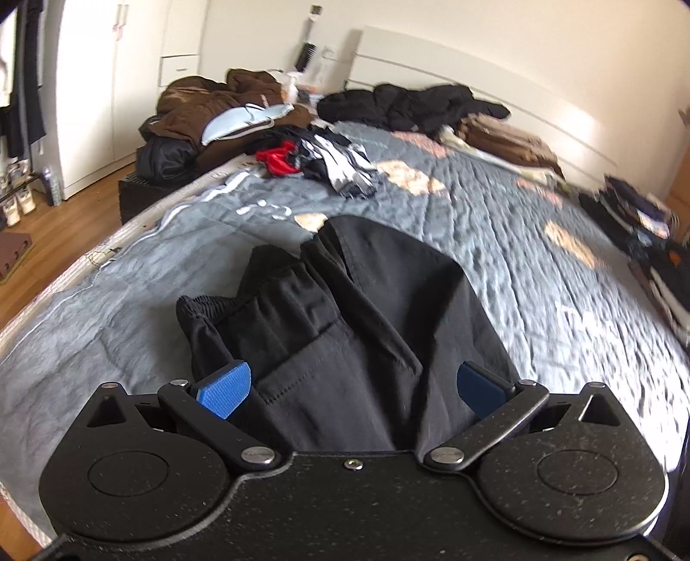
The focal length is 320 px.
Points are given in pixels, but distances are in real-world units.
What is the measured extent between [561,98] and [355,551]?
1999 millimetres

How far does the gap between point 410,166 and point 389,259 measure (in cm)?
62.0

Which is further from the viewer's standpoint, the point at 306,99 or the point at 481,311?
the point at 306,99

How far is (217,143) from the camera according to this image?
2.714 ft

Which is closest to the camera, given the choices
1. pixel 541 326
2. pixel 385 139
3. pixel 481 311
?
pixel 481 311

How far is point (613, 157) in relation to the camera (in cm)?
135.1

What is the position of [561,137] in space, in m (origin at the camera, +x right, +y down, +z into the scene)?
(1.157, -0.825, 1.391)

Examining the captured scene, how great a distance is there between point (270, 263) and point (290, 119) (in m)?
0.77

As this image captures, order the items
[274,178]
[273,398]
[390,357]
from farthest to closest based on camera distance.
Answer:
[274,178] → [390,357] → [273,398]

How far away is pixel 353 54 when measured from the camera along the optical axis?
1475mm

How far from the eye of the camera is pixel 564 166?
1.47 m

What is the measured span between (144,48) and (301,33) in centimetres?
91.0

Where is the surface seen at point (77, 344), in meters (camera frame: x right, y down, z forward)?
(-0.274, 0.058, 0.230)

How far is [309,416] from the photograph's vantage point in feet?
0.71

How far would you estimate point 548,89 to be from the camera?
50.70 inches

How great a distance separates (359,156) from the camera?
70.5 cm

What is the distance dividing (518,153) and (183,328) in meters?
1.42

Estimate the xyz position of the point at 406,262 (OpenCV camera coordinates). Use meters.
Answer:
(0.060, -0.027, 0.364)

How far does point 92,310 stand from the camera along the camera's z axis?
26.3 cm

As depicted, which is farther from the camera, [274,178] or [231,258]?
[274,178]

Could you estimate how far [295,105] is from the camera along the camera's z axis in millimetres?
990

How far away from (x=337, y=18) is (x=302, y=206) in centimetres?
160.7

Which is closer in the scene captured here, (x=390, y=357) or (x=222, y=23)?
(x=390, y=357)
